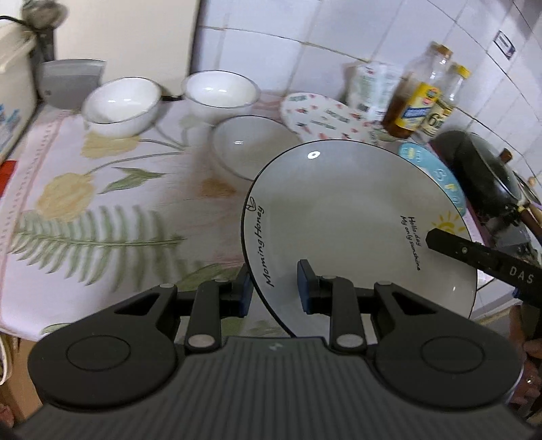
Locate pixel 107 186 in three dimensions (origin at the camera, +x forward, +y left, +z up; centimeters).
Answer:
(27.2, 21.2, 3.0)

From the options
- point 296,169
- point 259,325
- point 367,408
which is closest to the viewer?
point 367,408

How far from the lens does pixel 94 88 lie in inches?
12.56

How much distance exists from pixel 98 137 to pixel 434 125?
2.341 feet

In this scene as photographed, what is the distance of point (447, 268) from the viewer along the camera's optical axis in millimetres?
166

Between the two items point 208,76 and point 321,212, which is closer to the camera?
point 321,212

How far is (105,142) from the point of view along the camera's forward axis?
30.8cm

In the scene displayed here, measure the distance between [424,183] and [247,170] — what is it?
226mm

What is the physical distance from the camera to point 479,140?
21.44 inches

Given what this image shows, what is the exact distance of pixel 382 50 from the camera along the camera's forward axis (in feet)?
1.355

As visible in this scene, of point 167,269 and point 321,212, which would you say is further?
point 167,269

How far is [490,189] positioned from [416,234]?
50.9 centimetres

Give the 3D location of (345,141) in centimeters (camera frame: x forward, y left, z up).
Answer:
(21.5, -6.4, 6.1)

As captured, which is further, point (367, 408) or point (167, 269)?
point (167, 269)

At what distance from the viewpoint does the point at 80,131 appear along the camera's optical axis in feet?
0.993

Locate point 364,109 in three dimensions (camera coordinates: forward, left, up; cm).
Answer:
(47.9, -19.1, 21.1)

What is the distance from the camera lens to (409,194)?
0.210m

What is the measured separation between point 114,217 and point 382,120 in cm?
59.1

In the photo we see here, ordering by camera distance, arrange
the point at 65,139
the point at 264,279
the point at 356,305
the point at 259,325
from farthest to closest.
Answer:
1. the point at 65,139
2. the point at 259,325
3. the point at 264,279
4. the point at 356,305

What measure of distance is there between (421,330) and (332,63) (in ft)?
1.668

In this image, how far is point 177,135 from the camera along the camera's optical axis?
35.0 centimetres

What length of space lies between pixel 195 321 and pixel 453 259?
19.7 cm

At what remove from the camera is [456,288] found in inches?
6.00
